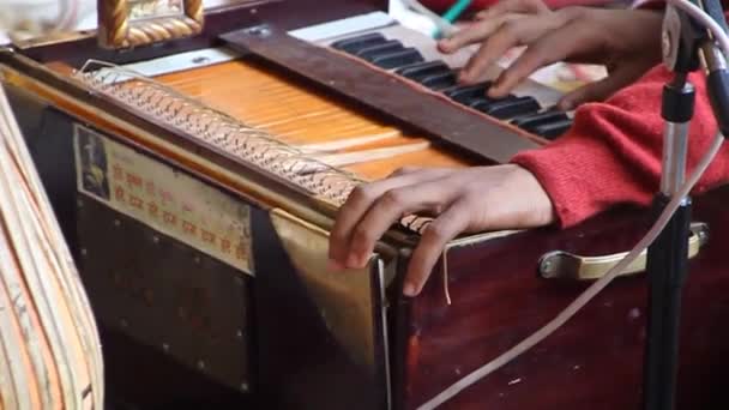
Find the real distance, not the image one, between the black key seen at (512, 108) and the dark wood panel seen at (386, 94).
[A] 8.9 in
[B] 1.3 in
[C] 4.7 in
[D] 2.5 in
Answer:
C
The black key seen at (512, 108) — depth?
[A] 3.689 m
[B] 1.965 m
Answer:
B
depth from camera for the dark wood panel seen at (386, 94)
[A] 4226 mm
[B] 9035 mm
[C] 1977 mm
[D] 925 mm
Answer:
C
